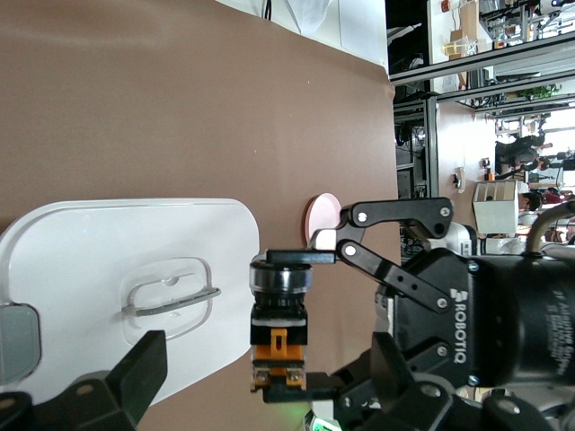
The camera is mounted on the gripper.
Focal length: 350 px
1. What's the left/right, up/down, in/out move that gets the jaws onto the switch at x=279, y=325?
right by 0.5 cm / up by 1.3 cm / back by 0.0 cm
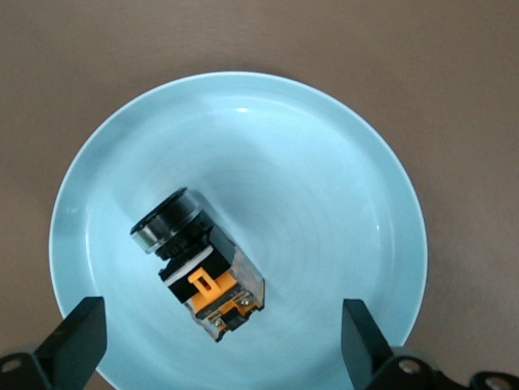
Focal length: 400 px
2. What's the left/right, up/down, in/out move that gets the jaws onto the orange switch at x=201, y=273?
left by 1.1 cm / up by 1.2 cm / forward by 2.1 cm
